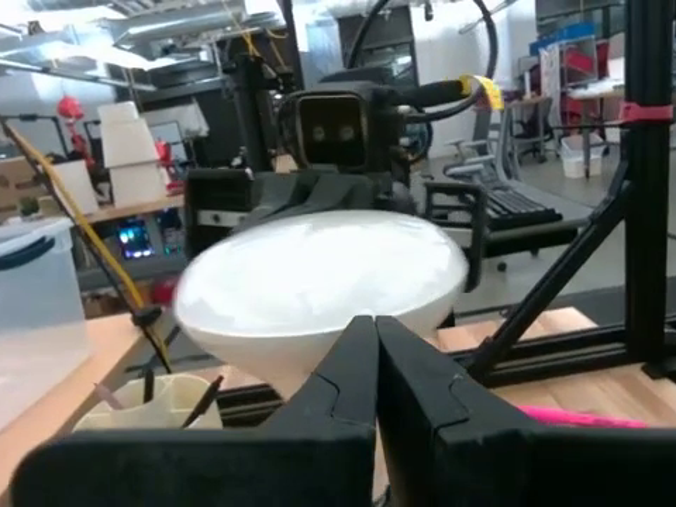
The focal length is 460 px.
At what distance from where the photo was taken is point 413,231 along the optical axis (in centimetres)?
15.7

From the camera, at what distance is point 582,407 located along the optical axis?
511 mm

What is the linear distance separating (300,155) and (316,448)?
0.865ft

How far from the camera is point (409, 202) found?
0.256m

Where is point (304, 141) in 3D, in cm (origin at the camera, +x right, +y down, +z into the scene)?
(-2.0, -6.9, 28.0)

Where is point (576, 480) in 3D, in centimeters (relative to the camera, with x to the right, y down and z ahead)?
(1.9, 1.8, 3.6)

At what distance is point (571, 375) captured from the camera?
1.869 ft

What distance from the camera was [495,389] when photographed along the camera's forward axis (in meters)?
0.572

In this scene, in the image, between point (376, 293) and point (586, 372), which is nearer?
point (376, 293)

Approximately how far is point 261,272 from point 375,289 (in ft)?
0.127

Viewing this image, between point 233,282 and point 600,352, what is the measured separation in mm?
583

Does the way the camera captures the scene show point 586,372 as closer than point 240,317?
No

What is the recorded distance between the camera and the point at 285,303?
13.4 centimetres

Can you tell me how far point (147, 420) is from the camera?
45.3 cm

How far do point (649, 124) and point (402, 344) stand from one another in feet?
1.789

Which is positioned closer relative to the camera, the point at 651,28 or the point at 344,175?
the point at 344,175

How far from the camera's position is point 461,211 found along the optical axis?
259 mm

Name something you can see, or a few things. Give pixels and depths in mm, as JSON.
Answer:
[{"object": "white dome", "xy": [321, 288], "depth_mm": 138}]
